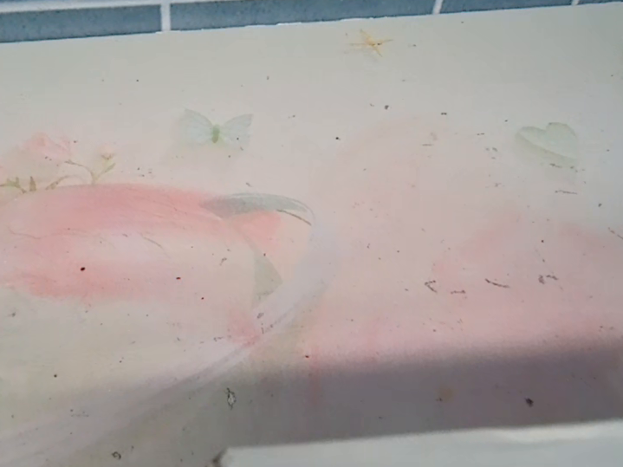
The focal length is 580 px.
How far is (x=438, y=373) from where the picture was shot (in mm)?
245

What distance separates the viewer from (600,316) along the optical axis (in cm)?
28.0

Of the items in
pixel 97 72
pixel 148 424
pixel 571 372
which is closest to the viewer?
pixel 148 424

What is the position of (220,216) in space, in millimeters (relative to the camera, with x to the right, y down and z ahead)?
(-48, -6, 295)

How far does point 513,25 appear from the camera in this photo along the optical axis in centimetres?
48.3

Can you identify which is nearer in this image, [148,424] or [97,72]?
[148,424]

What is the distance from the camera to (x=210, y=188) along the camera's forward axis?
0.309 m

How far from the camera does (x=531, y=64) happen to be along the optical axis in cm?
44.3

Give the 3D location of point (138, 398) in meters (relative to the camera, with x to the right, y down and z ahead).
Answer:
(-0.068, 0.061, 0.214)

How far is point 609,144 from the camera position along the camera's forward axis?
383mm

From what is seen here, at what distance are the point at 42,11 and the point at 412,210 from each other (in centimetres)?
30.0

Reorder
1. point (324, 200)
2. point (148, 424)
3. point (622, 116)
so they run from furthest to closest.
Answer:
point (622, 116) → point (324, 200) → point (148, 424)

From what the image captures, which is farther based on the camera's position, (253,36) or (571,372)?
(253,36)

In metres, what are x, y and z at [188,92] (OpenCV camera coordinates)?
(-0.080, -0.080, 0.371)

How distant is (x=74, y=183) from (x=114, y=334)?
9.9 centimetres

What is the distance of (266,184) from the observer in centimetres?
31.8

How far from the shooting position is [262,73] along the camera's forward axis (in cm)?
39.7

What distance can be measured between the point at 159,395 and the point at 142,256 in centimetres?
7.4

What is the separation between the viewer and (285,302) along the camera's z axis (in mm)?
260

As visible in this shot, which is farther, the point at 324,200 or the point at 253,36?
the point at 253,36

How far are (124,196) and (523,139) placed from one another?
237 mm

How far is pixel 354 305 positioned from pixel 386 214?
0.212 ft

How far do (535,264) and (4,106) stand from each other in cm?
30.5
